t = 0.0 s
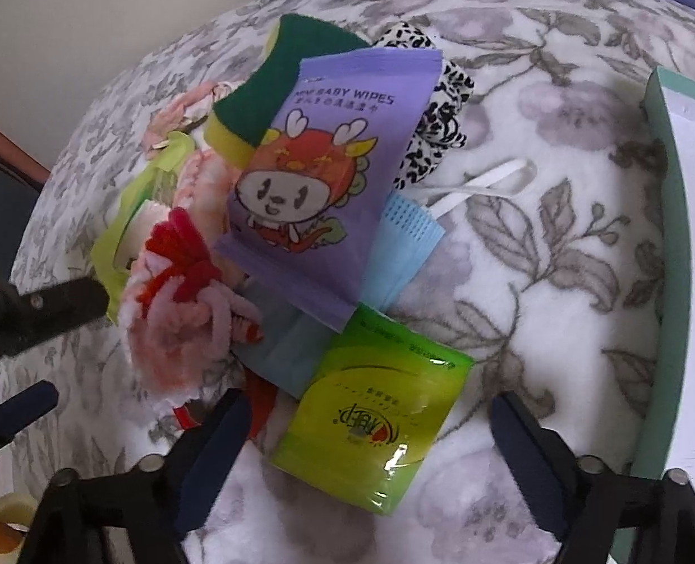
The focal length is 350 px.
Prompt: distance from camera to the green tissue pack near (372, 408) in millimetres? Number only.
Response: 103

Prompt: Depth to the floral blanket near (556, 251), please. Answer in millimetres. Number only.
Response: 124

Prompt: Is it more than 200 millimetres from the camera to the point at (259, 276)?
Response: No

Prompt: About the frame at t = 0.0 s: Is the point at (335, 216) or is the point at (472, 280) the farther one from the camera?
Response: point at (472, 280)

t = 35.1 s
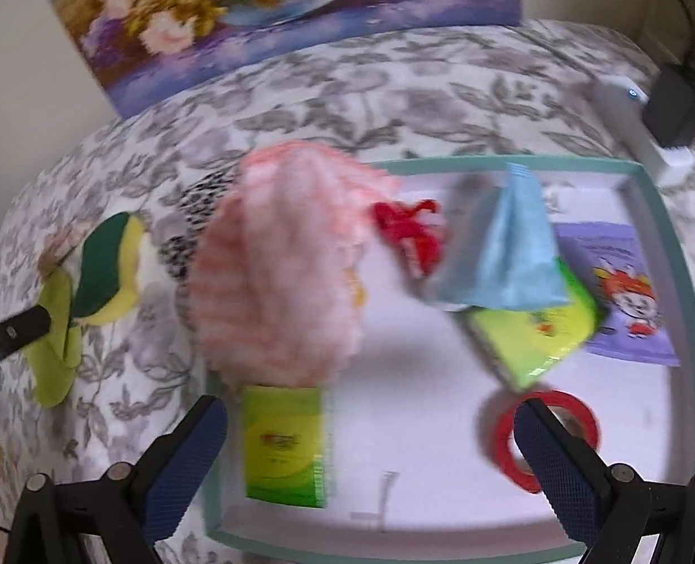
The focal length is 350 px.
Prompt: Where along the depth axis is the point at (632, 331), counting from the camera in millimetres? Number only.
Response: 131

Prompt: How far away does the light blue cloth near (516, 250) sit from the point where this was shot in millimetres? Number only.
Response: 141

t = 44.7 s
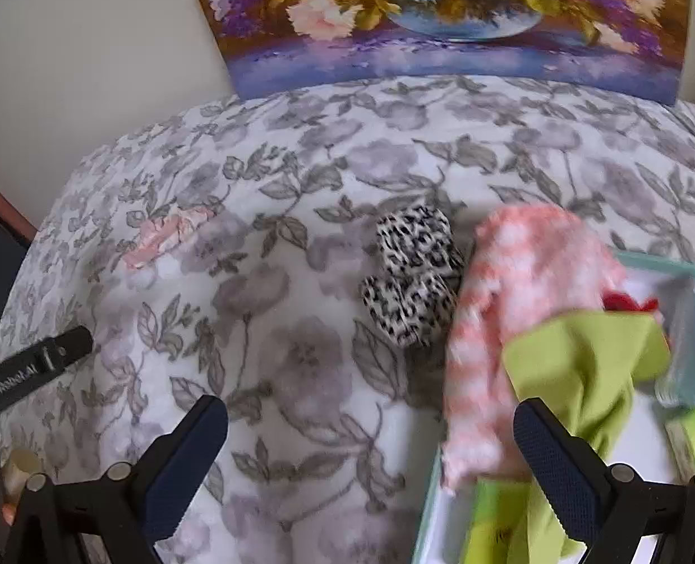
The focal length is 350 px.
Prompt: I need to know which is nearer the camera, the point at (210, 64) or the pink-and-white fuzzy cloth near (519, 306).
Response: pink-and-white fuzzy cloth near (519, 306)

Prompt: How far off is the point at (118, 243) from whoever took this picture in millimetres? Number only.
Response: 358

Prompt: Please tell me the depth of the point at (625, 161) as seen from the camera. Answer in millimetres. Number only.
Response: 225

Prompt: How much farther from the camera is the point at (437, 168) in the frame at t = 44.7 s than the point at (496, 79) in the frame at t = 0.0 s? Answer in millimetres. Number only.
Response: 102

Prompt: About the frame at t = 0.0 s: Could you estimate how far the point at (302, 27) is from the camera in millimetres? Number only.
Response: 141

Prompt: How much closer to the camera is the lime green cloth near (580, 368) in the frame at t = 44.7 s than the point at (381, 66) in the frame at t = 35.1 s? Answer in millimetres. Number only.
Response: 168

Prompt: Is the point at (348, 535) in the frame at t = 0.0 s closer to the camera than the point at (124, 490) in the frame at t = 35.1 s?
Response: No

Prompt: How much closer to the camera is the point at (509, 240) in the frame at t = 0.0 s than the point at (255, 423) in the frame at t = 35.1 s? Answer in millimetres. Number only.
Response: 33

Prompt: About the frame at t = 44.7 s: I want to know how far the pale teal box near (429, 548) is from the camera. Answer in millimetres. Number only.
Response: 145

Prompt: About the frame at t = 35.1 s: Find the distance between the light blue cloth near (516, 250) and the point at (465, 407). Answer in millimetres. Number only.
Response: 87

